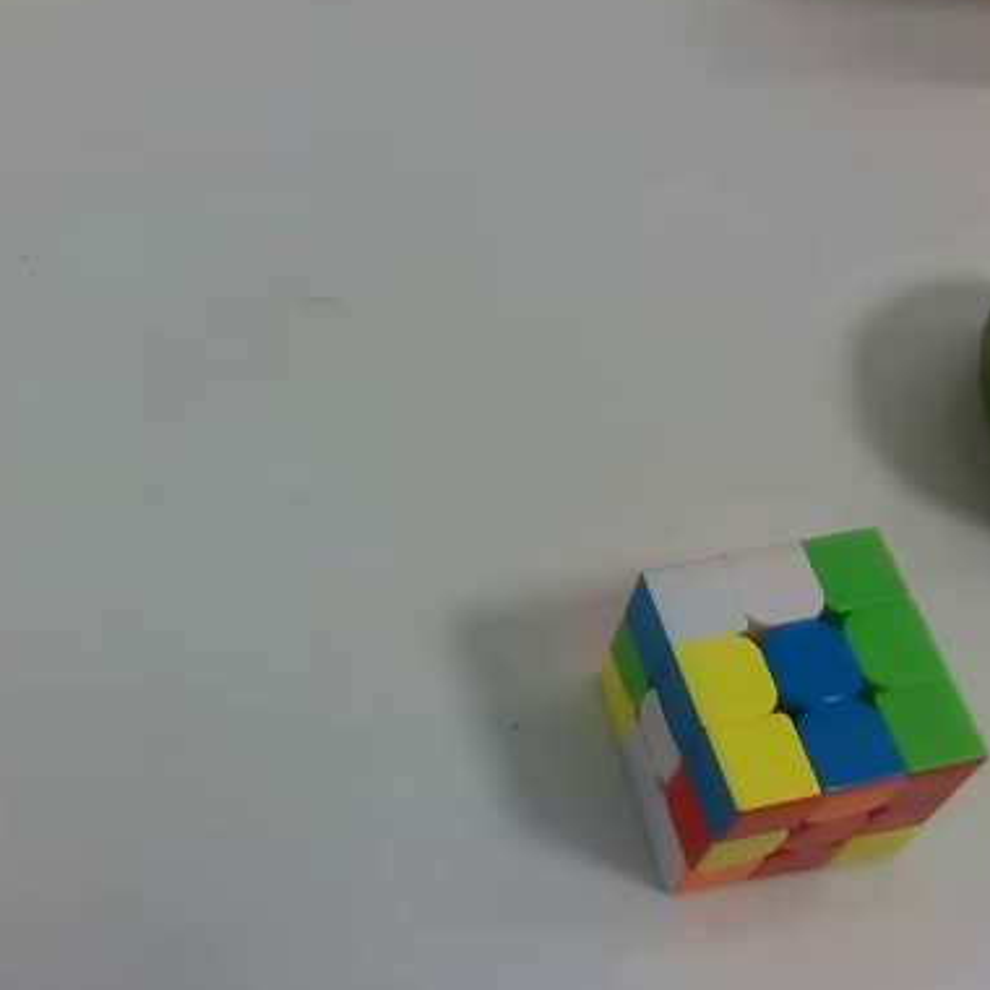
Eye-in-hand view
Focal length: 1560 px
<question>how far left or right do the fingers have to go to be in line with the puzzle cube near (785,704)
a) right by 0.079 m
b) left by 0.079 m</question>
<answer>a) right by 0.079 m</answer>
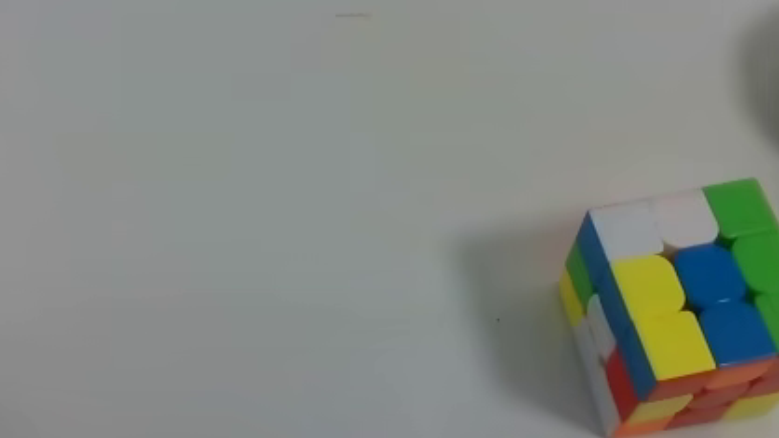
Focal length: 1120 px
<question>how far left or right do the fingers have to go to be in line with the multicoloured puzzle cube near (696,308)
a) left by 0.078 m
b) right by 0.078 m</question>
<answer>b) right by 0.078 m</answer>
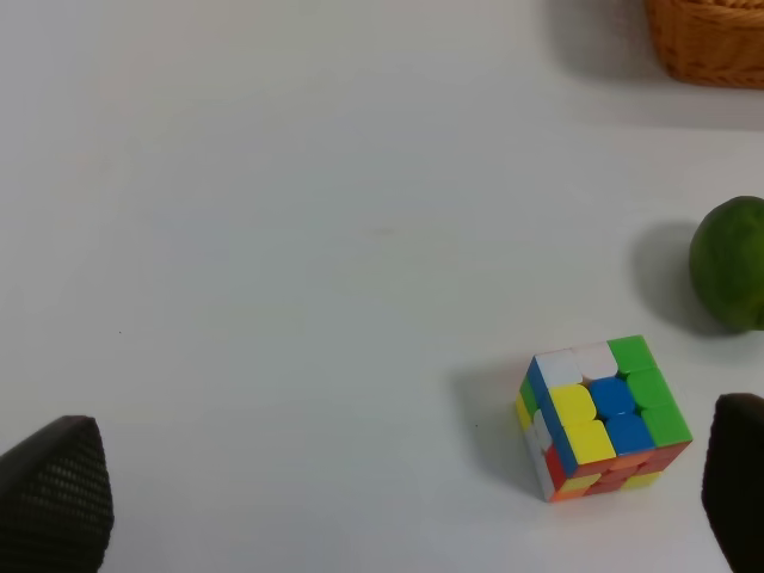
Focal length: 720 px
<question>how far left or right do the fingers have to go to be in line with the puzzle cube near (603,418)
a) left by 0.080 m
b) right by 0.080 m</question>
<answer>b) right by 0.080 m</answer>
